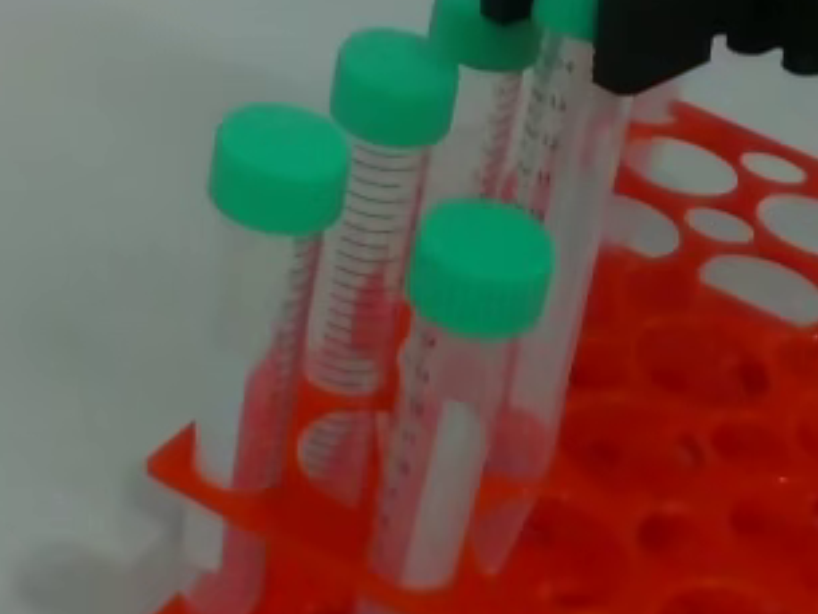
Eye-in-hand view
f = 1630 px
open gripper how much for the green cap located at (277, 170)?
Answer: 20 mm
